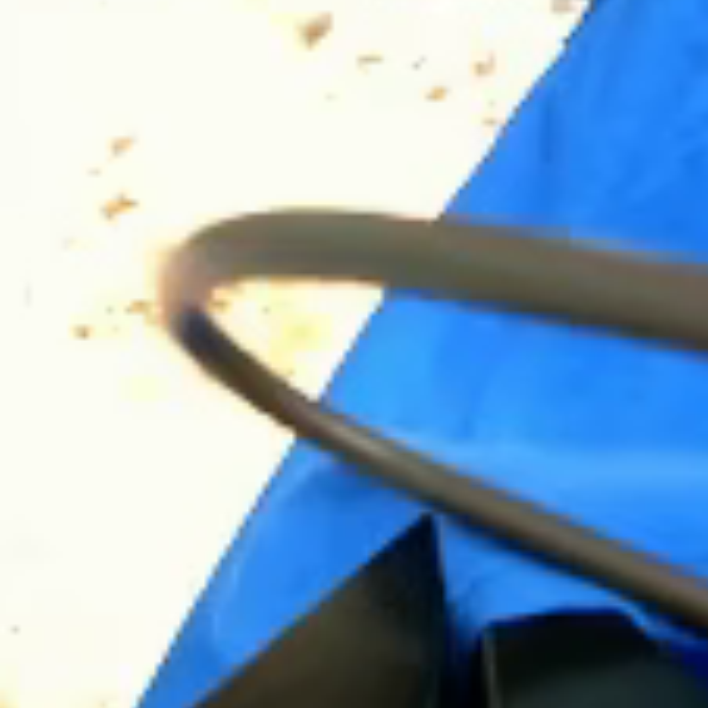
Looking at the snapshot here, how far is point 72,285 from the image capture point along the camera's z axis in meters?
0.334

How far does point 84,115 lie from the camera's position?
332 millimetres

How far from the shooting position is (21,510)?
0.337 m

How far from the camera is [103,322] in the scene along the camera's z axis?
33.4 cm

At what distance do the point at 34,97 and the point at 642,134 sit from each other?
0.132m

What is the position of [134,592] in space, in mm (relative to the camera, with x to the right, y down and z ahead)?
(-49, 53, 338)

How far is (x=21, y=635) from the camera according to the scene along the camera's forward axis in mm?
340

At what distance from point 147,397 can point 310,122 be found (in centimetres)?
7.1

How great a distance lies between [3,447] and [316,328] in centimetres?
7.4

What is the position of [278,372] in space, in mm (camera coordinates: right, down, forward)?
(-17, 4, 339)

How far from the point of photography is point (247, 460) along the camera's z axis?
0.336m

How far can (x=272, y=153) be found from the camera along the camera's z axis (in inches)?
13.07

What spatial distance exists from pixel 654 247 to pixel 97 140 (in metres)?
0.123

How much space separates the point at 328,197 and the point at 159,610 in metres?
0.099

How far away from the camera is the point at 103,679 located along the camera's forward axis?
0.340 m

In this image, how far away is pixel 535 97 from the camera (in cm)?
30.5

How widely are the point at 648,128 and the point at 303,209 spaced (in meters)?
0.077

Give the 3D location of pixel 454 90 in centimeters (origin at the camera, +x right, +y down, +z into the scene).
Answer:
(2.2, -5.8, 33.2)
